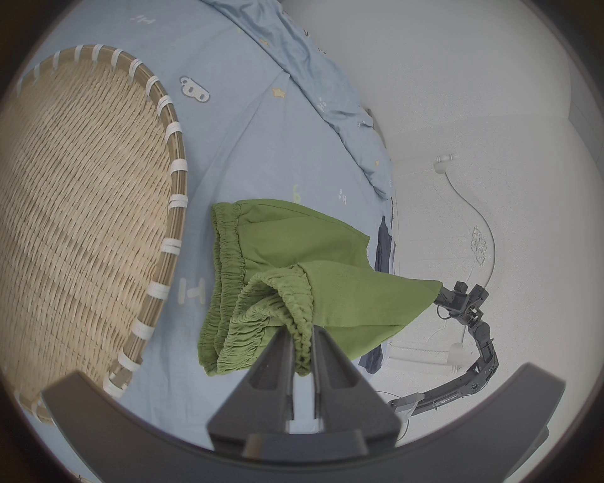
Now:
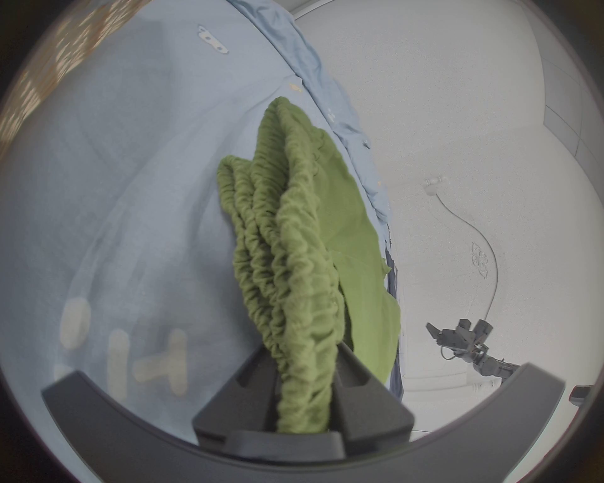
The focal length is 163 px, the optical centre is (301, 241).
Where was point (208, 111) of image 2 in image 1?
[203, 173]
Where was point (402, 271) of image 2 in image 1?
[400, 246]
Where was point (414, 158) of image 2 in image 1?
[428, 132]
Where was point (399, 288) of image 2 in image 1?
[395, 262]
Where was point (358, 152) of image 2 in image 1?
[353, 134]
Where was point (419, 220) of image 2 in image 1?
[424, 197]
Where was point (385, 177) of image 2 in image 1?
[396, 150]
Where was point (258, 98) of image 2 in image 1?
[236, 136]
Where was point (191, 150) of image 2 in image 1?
[200, 204]
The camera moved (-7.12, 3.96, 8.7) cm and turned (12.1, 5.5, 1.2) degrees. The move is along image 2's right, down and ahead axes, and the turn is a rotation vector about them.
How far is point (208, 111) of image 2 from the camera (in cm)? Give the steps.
In image 1: (203, 173)
Lens distortion: too large to triangulate
Depth by eye ≈ 7.6 cm
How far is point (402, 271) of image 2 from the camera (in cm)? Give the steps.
In image 1: (400, 246)
Lens distortion: too large to triangulate
Depth by eye ≈ 92.4 cm
